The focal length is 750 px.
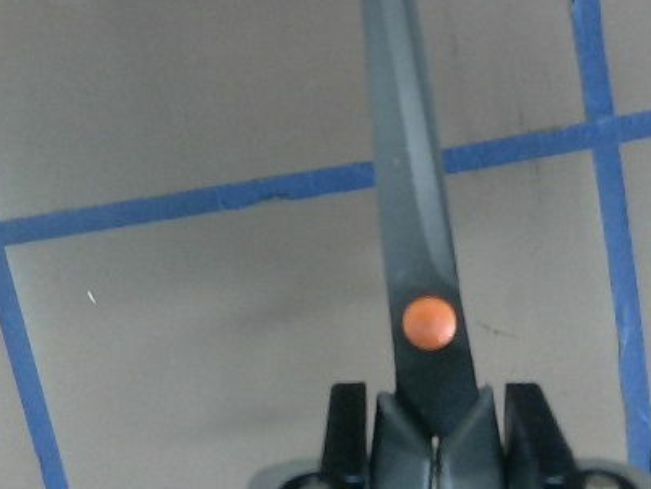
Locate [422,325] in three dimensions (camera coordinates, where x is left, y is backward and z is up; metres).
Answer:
(-0.019, -0.144, -0.016)

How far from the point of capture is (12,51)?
0.291m

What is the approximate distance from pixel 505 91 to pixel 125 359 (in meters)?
0.183

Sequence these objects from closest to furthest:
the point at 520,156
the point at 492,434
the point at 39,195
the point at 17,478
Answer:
the point at 492,434
the point at 520,156
the point at 39,195
the point at 17,478

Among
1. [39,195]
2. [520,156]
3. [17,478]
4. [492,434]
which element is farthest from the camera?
[17,478]

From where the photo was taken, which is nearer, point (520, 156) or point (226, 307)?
point (520, 156)

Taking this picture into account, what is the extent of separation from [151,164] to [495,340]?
15.0 centimetres

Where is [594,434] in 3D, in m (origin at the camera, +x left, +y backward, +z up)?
(-0.108, -0.298, -0.076)

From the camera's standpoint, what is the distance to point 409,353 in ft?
0.480

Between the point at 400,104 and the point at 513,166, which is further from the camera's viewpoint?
the point at 513,166

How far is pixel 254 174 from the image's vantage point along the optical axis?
0.290m

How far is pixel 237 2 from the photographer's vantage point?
0.279m

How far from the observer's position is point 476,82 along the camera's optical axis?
27.6 cm

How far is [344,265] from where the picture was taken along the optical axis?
0.294 metres

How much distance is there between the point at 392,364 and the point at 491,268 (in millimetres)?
55

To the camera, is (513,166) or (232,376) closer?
(513,166)

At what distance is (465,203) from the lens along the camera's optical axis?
0.284 m

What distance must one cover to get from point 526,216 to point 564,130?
35 mm

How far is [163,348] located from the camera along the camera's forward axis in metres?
0.306

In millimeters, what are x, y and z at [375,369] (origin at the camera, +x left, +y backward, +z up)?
(-20, -300, -50)

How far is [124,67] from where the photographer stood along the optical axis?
28.7 centimetres

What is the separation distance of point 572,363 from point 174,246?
16.3cm

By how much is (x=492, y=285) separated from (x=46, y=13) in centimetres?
19.9
